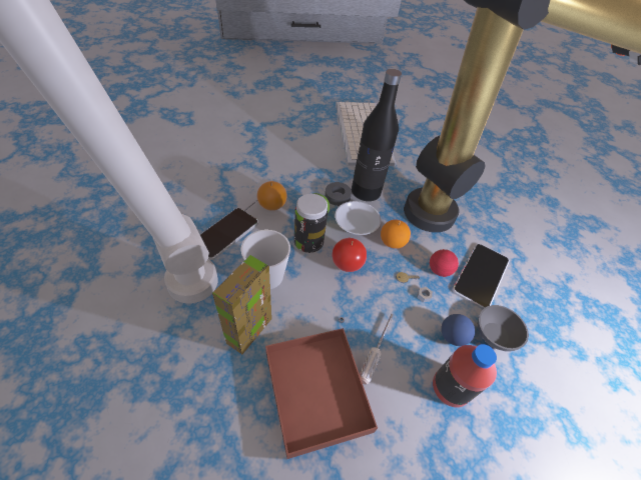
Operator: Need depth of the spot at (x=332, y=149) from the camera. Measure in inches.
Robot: 40.3 inches
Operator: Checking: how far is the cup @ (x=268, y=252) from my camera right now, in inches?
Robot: 28.9 inches
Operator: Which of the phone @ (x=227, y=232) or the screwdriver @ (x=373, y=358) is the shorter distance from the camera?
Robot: the screwdriver
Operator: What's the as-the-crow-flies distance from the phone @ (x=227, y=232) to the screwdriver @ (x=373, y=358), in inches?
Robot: 15.7 inches
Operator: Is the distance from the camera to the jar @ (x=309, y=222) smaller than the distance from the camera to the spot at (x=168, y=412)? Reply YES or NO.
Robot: NO
